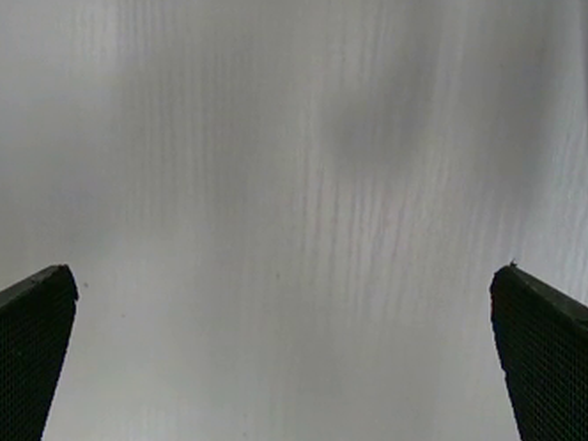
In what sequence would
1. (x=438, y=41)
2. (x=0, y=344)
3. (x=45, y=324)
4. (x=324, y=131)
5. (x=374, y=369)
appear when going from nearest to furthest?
(x=0, y=344) → (x=45, y=324) → (x=438, y=41) → (x=324, y=131) → (x=374, y=369)

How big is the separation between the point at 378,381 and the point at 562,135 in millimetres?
115

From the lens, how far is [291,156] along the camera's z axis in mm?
257

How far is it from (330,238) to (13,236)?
14.4 cm

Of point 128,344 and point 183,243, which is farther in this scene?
point 128,344

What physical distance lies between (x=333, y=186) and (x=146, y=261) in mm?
88

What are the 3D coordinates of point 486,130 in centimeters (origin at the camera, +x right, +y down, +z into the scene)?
(6.5, -3.1, 23.3)

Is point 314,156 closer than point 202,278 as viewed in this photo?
Yes

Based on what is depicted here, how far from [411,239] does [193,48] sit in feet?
0.351

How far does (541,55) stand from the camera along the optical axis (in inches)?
8.70

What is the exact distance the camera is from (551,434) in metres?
0.118

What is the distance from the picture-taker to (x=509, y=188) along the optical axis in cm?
23.6

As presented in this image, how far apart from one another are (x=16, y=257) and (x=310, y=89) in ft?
0.512

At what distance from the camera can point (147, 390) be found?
0.306 meters

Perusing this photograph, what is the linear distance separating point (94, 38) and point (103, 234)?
8.1cm

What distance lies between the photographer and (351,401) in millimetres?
277

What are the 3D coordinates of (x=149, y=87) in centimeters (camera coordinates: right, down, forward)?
(-5.6, -5.2, 26.7)

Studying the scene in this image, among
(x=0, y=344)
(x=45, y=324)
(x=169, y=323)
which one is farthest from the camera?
(x=169, y=323)

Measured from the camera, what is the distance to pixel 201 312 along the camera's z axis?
28.7 cm

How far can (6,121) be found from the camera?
29.1 cm

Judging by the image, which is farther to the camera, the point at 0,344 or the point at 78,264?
the point at 78,264

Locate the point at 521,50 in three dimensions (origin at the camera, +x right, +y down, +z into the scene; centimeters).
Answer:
(7.4, -5.5, 22.2)

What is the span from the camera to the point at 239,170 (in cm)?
26.4
